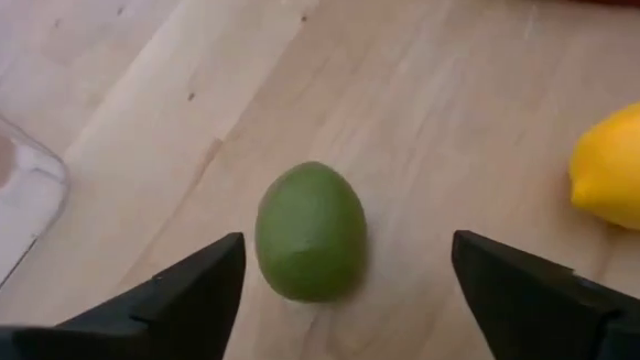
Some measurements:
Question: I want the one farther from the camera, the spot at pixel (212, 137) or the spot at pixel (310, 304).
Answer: My answer is the spot at pixel (212, 137).

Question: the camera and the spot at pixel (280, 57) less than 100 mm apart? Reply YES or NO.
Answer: NO

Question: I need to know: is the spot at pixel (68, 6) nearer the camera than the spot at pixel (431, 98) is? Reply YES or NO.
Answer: NO

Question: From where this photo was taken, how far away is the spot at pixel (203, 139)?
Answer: That's 207 mm.

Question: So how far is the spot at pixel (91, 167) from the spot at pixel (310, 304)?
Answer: 156 mm

